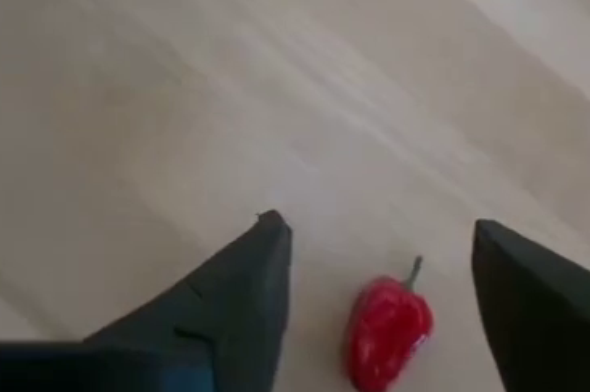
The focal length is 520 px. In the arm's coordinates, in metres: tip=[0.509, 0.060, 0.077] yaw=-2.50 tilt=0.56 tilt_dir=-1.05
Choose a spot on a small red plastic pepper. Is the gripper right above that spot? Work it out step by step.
Small red plastic pepper: pixel (391, 318)
Spot straight below the gripper: (350, 243)
Gap right in the picture: about 0.011 m
Gap up in the picture: about -0.023 m
Picture right, in the arm's axes = (cos(yaw), sin(yaw)) = (cos(-2.50), sin(-2.50)) = (-0.801, -0.598)
Picture up, in the arm's axes = (-sin(yaw), cos(yaw)) = (0.598, -0.801)
Move = gap right * picture right + gap up * picture up = 0.011 * (-0.801, -0.598) + (-0.023) * (0.598, -0.801) = (-0.023, 0.012) m
New position = tip + move = (0.509, 0.060) + (-0.023, 0.012) = (0.486, 0.072) m
Length of the move = sqrt((-0.023)^2 + 0.012^2) = 0.026 m
Lined up (within 0.02 m)? 0.026 >= 0.02, so no
